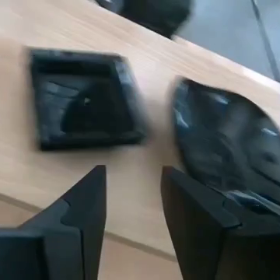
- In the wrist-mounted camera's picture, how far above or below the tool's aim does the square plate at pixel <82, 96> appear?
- up: 2.6cm
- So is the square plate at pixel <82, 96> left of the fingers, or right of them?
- left
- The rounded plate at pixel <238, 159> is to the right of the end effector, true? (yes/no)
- yes
